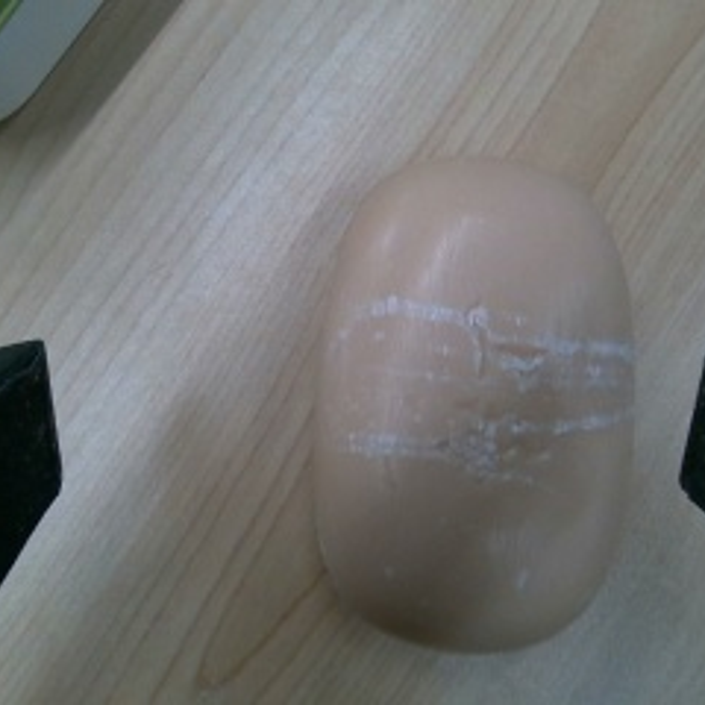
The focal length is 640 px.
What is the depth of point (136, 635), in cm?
13.1
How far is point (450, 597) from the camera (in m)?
0.107
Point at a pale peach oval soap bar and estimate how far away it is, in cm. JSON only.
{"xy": [474, 398], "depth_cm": 10.8}
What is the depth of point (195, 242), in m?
0.139
